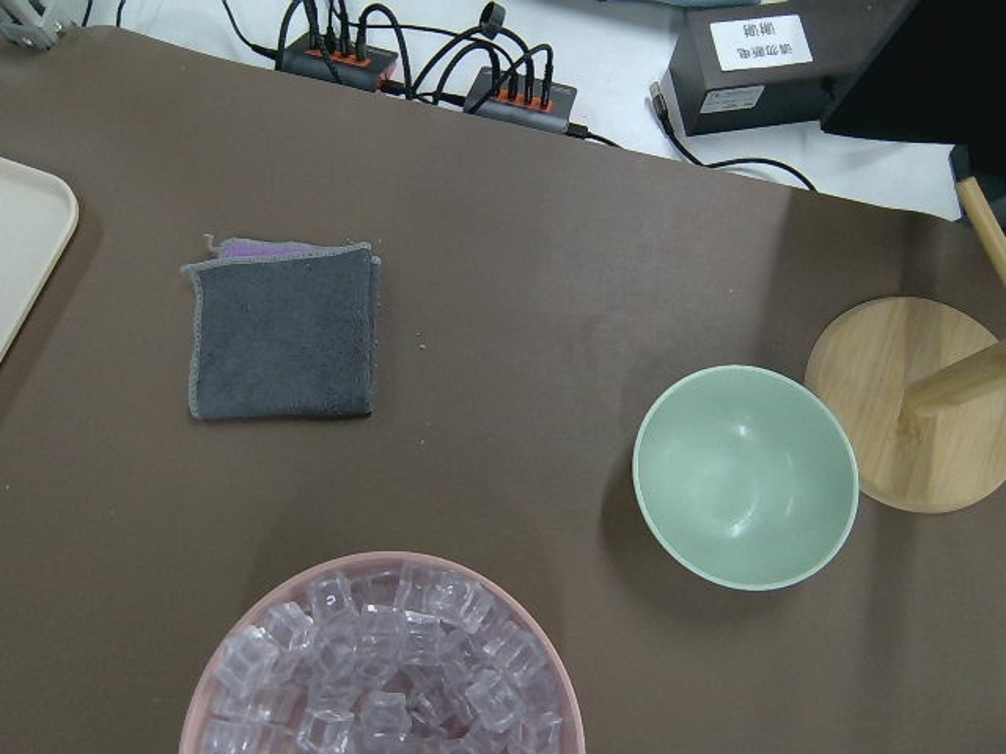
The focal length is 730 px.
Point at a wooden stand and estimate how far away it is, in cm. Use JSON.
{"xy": [909, 373], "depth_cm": 49.9}
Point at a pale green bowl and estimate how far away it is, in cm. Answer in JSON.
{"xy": [745, 478], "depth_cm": 47.9}
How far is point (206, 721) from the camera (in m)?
0.364
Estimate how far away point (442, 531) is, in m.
0.478
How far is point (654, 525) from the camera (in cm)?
42.3
